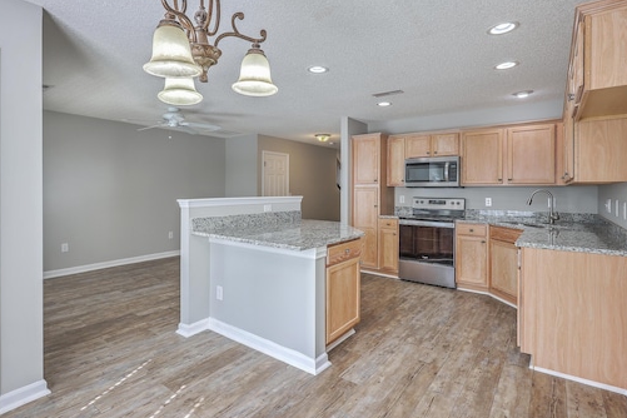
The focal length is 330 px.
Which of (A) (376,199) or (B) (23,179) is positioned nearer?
(B) (23,179)

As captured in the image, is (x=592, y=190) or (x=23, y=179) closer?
(x=23, y=179)

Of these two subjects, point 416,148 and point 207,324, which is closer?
point 207,324

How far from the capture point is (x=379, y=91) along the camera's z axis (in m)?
3.82

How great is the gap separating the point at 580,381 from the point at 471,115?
352cm

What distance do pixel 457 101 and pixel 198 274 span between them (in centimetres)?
371

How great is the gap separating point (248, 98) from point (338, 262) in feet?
8.51

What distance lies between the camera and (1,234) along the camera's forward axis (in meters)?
1.89

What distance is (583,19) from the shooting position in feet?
5.28

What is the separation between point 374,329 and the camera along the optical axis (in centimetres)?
318

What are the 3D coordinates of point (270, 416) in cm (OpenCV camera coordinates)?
(-25, 119, 197)

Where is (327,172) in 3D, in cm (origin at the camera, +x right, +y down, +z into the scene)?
(37, -103, 907)

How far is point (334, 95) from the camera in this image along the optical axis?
4019 mm

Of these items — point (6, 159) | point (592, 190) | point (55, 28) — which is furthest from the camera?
point (592, 190)

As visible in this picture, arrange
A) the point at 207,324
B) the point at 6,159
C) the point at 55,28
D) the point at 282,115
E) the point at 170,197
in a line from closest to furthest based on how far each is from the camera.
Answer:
the point at 6,159, the point at 55,28, the point at 207,324, the point at 282,115, the point at 170,197

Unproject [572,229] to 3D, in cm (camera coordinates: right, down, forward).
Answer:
(255, 19, 336)

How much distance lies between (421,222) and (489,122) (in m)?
1.71

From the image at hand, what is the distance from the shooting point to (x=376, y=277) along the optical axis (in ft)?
16.6

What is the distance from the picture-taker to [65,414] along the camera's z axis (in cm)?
193

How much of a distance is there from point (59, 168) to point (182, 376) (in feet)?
13.8

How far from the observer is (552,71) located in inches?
125

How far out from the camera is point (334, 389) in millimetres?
2232

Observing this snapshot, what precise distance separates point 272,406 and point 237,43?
2.59 meters
